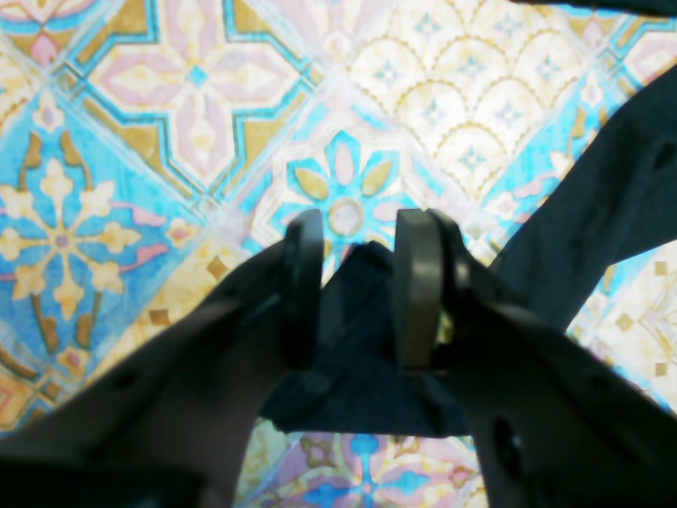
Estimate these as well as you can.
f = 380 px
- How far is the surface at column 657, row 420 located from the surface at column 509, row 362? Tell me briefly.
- 24 millimetres or so.
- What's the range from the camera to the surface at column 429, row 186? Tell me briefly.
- About 177 millimetres.
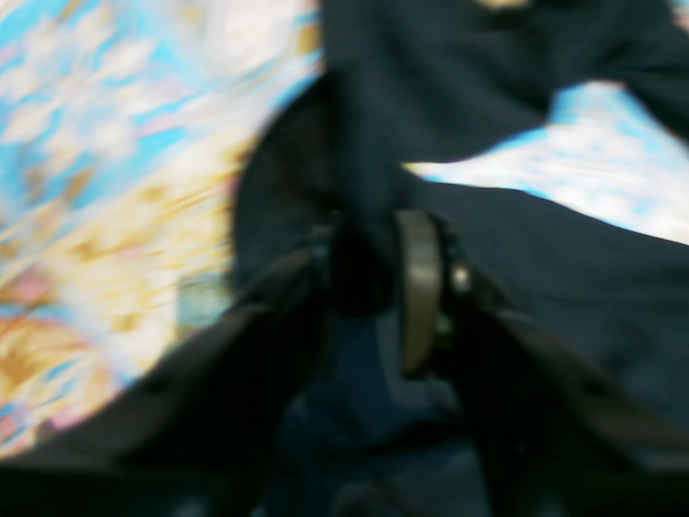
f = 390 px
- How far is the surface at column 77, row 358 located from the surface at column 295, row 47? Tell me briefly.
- 162 millimetres or so.
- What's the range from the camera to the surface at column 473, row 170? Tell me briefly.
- About 177 millimetres.
